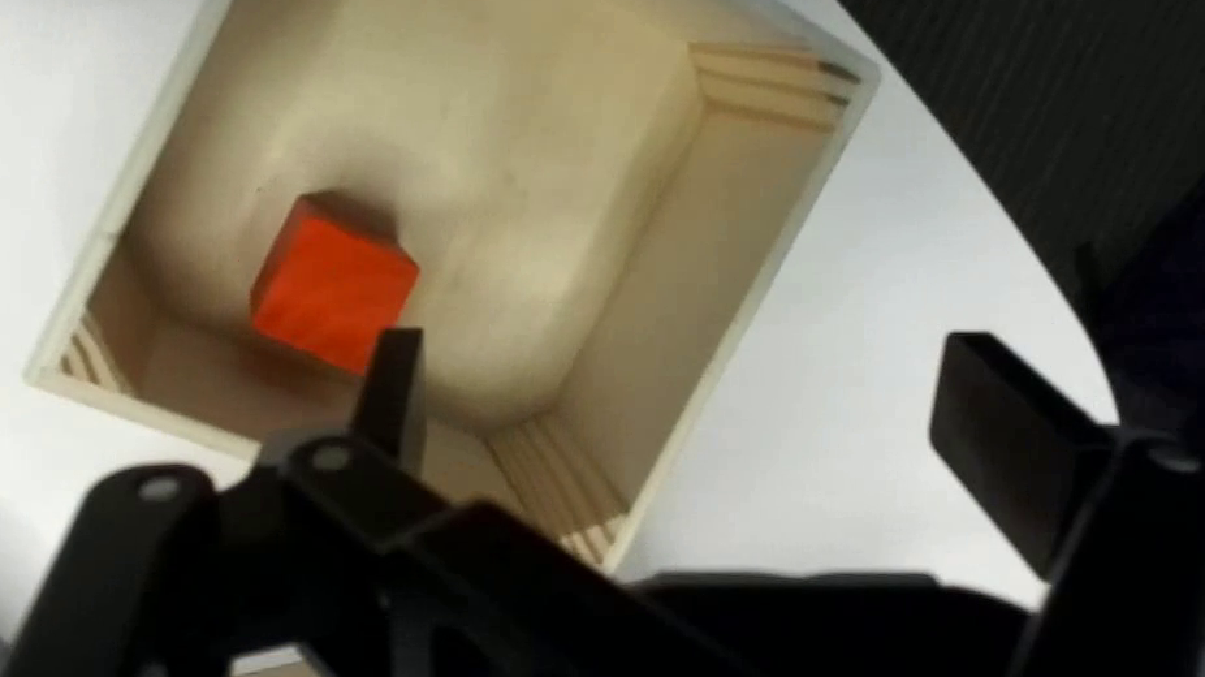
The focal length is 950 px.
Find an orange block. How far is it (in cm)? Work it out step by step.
Location: (336, 279)
Endpoints: (301, 349), (360, 231)
Size in the image = √((360 - 301)² + (349 - 231)²) = 132 px
Physical size ≈ 3.1 cm
Depth = focal length × physical size / size in the image = 950 × 3.1 / 132 = 22.3 cm
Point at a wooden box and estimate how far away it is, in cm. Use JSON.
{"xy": [492, 67], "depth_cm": 24.6}
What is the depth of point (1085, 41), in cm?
118.3
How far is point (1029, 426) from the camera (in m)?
0.131
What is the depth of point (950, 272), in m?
0.299
